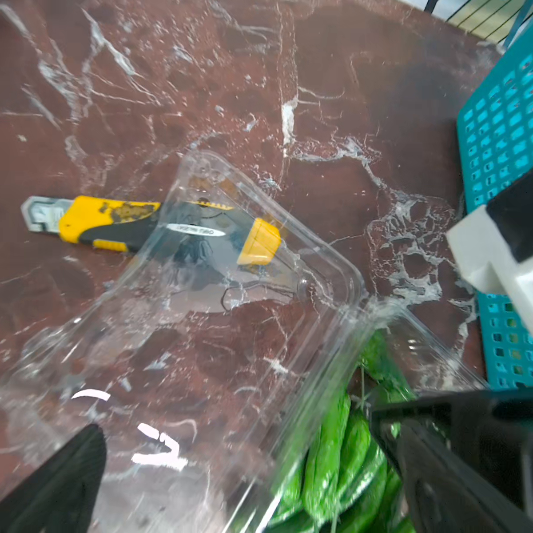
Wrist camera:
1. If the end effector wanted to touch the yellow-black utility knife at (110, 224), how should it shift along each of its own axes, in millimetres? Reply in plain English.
Using the gripper's own axes, the move from the fingertips to the yellow-black utility knife at (110, 224) is 83 mm to the left, 28 mm up and 107 mm forward.
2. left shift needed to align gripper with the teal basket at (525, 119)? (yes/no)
No
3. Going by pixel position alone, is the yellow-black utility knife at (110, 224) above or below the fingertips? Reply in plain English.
The yellow-black utility knife at (110, 224) appears above the fingertips in the image.
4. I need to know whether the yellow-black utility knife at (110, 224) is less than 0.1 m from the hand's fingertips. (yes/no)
No
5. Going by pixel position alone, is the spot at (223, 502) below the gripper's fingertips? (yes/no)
Yes.
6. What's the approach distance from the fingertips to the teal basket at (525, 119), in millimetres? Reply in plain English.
The along-axis distance from the fingertips to the teal basket at (525, 119) works out to 170 mm.
